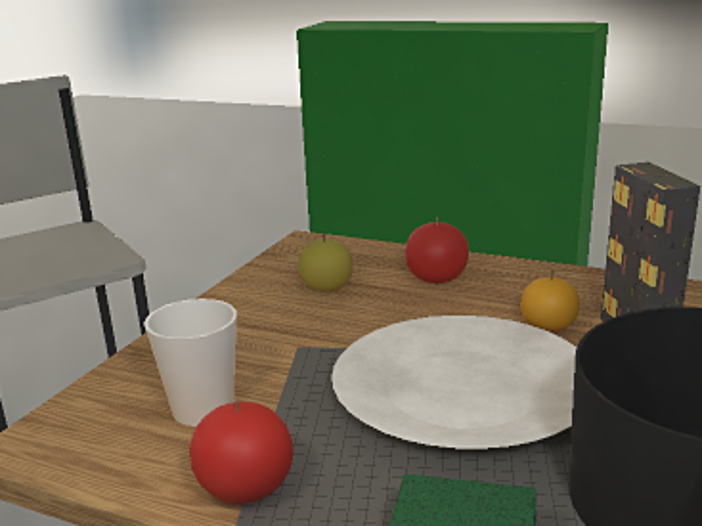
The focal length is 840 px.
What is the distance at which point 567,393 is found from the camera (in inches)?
30.09

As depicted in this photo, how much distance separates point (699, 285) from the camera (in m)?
0.997

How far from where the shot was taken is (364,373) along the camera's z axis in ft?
2.664

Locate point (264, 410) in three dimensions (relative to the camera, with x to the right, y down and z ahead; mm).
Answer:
(-67, 116, 648)

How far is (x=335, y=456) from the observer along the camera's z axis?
0.707m

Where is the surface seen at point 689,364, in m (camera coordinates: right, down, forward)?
(0.281, 0.085, 0.699)

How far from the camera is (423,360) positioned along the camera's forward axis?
0.847 m

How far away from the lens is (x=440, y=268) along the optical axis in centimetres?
99.8

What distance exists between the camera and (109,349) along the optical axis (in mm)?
2440

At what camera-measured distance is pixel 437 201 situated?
2.381 metres

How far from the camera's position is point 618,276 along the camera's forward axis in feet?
2.875

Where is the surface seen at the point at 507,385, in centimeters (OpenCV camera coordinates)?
(14.9, 11.7, 79.6)
